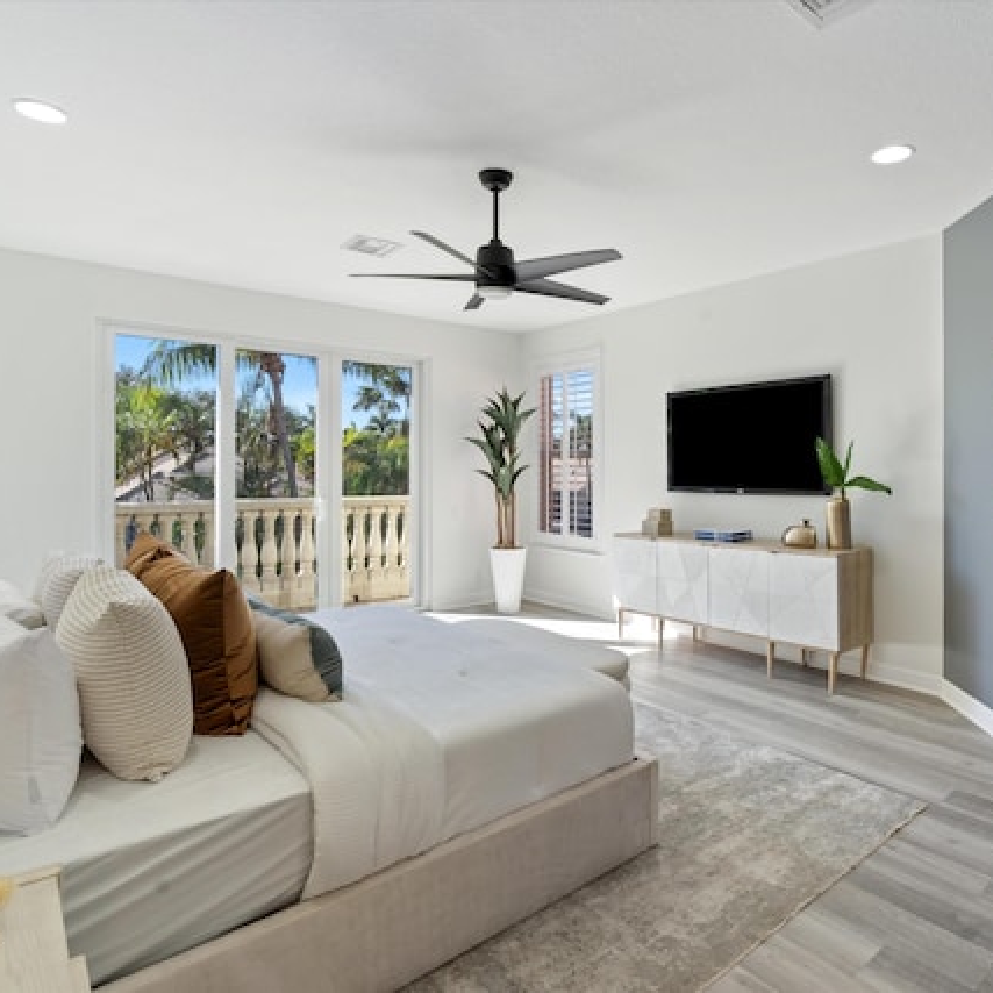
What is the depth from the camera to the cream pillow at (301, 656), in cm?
199.8
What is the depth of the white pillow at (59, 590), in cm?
209.6
